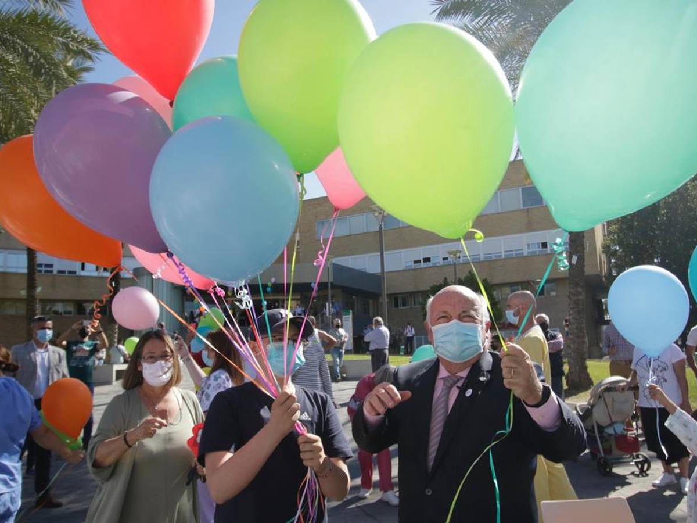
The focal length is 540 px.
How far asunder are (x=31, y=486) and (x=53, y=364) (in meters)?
1.47

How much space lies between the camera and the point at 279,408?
211 cm

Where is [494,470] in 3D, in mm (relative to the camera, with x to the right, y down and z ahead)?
(602, 860, 2231)

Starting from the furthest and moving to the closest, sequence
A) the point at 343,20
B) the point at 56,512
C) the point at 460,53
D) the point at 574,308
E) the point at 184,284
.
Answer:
the point at 574,308 > the point at 56,512 > the point at 184,284 > the point at 343,20 > the point at 460,53

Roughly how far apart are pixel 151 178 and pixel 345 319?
62.5ft

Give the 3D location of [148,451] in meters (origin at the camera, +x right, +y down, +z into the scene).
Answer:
(-1.13, 1.08, 3.04)

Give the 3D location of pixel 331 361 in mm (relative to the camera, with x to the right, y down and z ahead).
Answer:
(-590, 3413, 18478)

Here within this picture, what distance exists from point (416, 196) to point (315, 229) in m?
35.0

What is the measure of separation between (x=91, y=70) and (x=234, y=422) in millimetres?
13281

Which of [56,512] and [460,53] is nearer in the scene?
[460,53]

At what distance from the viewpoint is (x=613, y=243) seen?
3163cm

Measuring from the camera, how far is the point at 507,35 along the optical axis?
418 inches

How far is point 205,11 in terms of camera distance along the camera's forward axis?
10.5 ft

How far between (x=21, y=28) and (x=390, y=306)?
106 ft

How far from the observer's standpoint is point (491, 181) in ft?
7.79

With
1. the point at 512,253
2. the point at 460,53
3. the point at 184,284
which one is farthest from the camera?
the point at 512,253

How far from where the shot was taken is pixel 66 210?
9.61 feet

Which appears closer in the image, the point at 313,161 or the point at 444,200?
the point at 444,200

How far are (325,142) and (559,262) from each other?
1.33 meters

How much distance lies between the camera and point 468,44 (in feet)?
7.37

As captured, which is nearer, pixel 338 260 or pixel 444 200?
pixel 444 200

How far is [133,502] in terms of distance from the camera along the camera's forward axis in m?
2.97

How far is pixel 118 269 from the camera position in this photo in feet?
12.1
